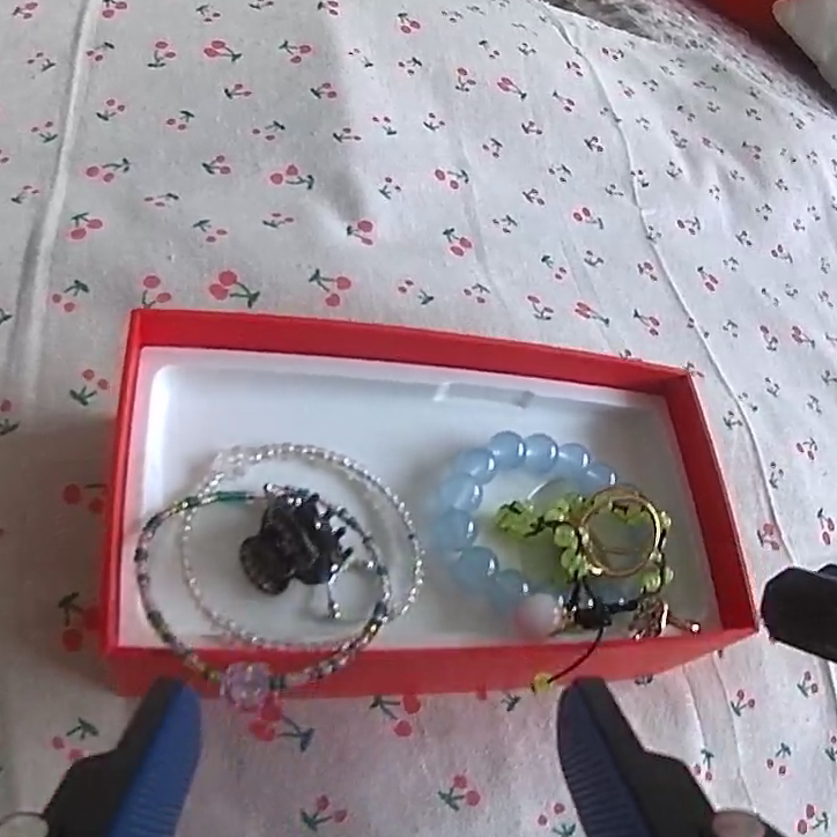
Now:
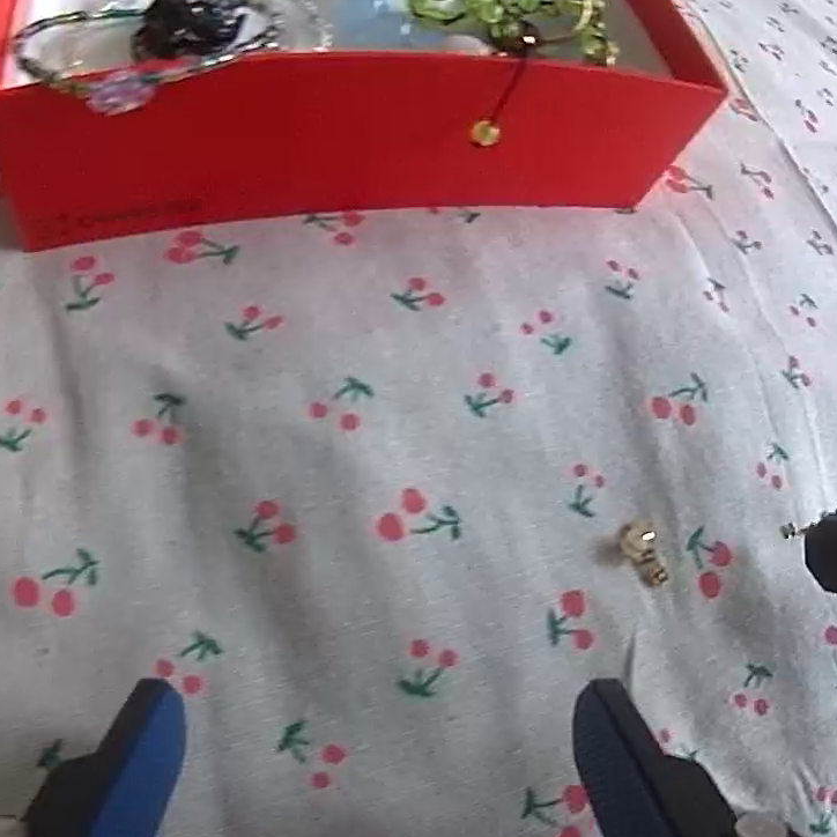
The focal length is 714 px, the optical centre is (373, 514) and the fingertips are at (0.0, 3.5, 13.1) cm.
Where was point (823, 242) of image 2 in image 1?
[811, 682]
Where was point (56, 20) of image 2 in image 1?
[170, 510]
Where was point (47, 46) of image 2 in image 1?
[164, 558]
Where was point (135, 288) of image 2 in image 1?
[223, 761]
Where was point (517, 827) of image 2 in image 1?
out of view
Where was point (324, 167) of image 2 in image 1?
[399, 685]
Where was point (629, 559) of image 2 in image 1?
out of view
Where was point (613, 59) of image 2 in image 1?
[668, 607]
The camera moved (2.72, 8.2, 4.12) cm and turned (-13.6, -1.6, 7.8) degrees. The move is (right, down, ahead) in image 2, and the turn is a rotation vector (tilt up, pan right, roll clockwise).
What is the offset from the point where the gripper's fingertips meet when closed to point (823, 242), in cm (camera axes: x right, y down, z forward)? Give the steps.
In image 1: (811, 682)
Lens distortion: too large to triangulate
Depth by eye: about 20.6 cm
Right of the camera: about 16.2 cm
Down from the camera: about -9.8 cm
From the fingertips = (right, down, depth) - fingertips = (16.2, -9.8, 20.6) - (0.0, 3.5, 13.1) = (16.2, -13.3, 7.5) cm
If I closed now, would that point be between the fingertips? no
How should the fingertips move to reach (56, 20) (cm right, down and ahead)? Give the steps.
In image 1: (170, 510)
Lens distortion: too large to triangulate
Depth by eye: about 12.5 cm
Right of the camera: about -7.4 cm
Down from the camera: about -11.6 cm
From the fingertips = (right, down, depth) - fingertips = (-7.4, -11.6, 12.5) - (0.0, 3.5, 13.1) = (-7.4, -15.1, -0.6) cm
If I closed now, would that point be between the fingertips? no
